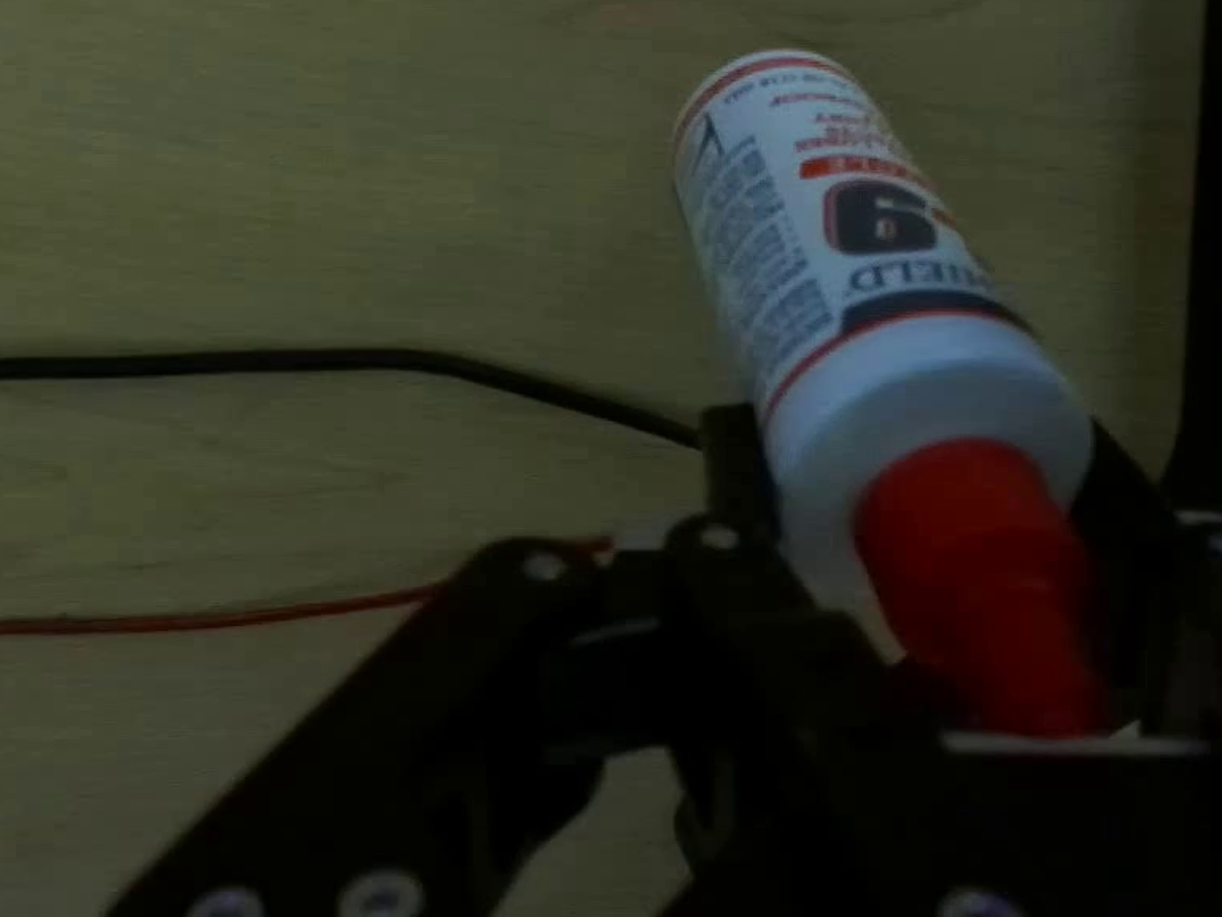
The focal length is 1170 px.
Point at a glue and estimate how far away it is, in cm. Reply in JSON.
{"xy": [925, 421], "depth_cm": 14.6}
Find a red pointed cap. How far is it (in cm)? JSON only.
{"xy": [974, 557], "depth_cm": 13.6}
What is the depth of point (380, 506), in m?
0.28
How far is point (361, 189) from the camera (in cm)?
23.7
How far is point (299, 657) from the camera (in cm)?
29.9
